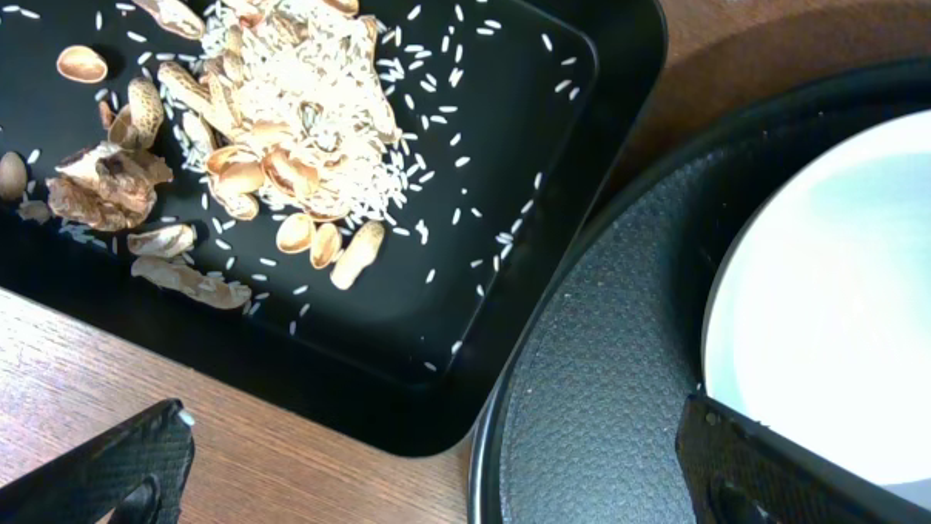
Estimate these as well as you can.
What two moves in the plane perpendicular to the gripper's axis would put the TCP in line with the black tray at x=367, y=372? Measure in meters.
The gripper should go 0.031 m to the left and 0.076 m down.

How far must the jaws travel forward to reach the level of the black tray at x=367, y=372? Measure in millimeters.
Close to 105 mm.

